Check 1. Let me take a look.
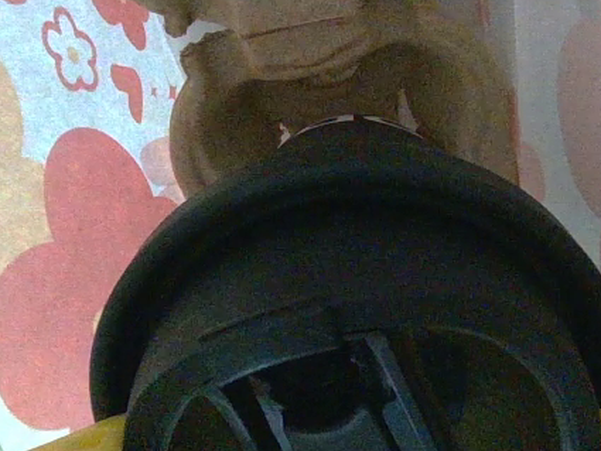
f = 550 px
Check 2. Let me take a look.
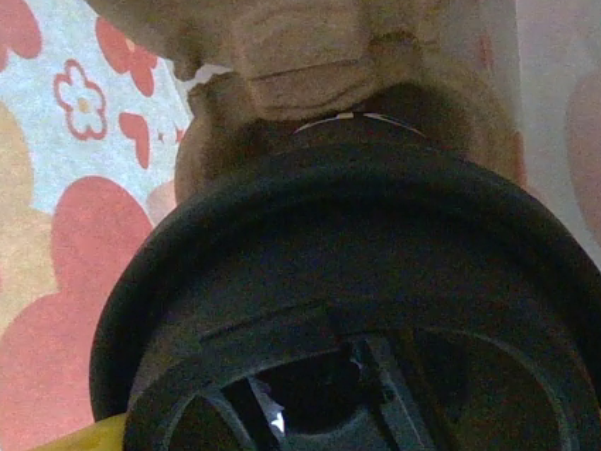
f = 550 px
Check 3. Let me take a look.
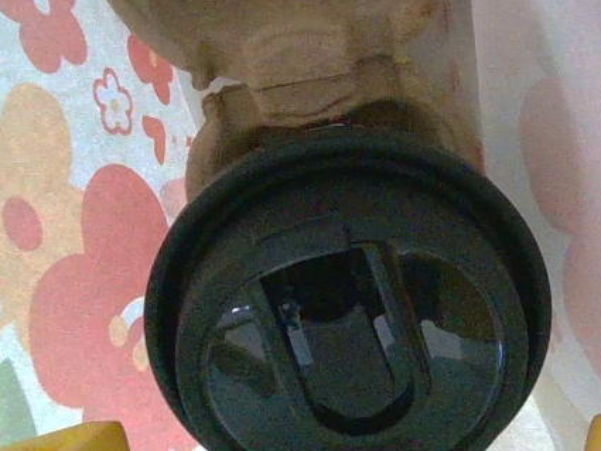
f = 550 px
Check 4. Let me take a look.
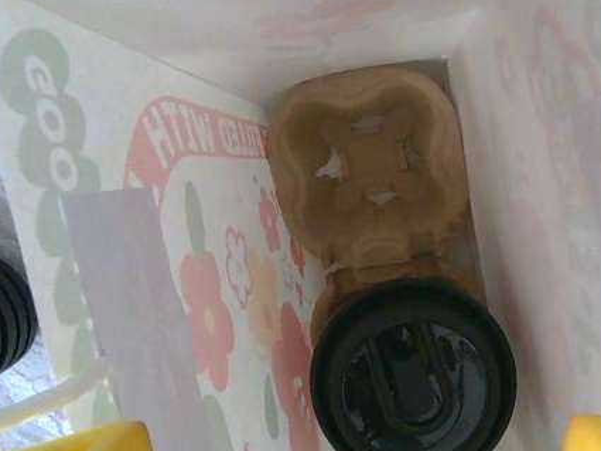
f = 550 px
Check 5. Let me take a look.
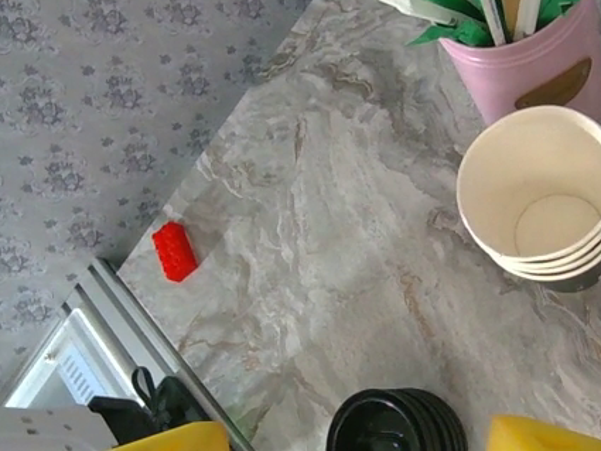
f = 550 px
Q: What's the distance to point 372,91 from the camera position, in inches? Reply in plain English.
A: The depth of point 372,91 is 22.5 inches.
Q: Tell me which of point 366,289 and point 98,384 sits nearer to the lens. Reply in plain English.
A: The nearer to the camera, of point 366,289 and point 98,384, is point 366,289.
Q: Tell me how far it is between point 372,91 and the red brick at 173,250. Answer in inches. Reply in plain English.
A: Point 372,91 and the red brick at 173,250 are 10.9 inches apart.
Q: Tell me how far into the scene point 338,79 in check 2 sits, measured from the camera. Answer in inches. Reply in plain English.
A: Point 338,79 in check 2 has a depth from the camera of 5.5 inches.
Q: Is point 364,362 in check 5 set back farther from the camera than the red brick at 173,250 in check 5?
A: nope
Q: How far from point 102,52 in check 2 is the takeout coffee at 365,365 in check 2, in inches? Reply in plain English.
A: The real-world distance between the takeout coffee at 365,365 in check 2 and point 102,52 in check 2 is approximately 4.5 inches.
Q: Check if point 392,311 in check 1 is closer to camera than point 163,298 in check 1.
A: yep
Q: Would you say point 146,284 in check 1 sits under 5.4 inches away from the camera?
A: yep
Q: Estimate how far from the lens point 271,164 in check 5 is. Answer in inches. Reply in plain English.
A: Relative to the camera, point 271,164 in check 5 sits at a depth of 24.2 inches.
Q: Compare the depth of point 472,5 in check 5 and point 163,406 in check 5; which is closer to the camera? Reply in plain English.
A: Between point 163,406 in check 5 and point 472,5 in check 5, the nearer to the camera turns out to be point 472,5 in check 5.
